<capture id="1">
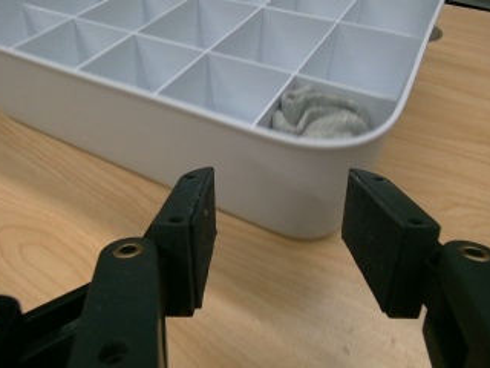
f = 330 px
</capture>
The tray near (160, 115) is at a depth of 152 mm.
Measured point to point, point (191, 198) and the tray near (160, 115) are 81 mm apart.
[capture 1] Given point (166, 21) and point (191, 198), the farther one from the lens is point (166, 21).
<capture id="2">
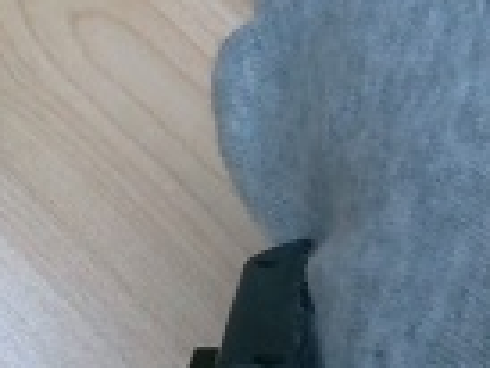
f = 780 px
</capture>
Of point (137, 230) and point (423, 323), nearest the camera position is point (423, 323).
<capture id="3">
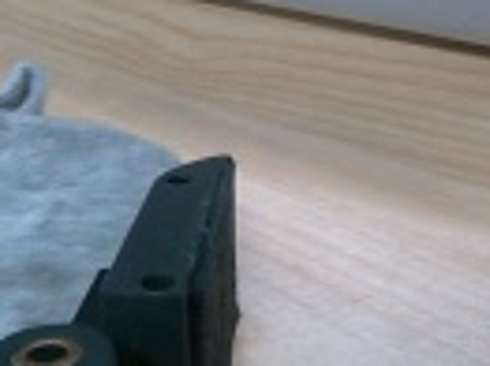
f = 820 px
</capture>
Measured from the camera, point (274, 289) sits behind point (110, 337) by 78 mm.
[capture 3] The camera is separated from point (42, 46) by 214 mm.
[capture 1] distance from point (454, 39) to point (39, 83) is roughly 367 mm
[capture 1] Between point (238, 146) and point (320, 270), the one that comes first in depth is point (238, 146).
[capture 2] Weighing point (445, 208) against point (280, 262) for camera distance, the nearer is point (445, 208).
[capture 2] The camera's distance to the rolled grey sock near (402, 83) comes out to 79 mm.
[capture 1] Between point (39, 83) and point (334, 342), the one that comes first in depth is point (334, 342).
